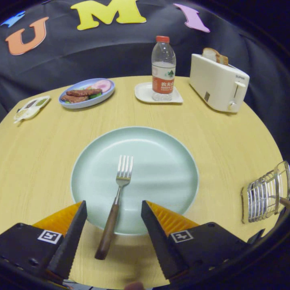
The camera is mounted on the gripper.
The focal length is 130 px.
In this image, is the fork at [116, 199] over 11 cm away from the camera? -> Yes.
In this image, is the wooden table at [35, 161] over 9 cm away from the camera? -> Yes.
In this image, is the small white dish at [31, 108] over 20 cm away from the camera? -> Yes.
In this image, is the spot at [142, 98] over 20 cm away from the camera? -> Yes.
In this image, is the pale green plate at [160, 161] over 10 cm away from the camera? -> Yes.
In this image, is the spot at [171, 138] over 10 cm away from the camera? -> Yes.
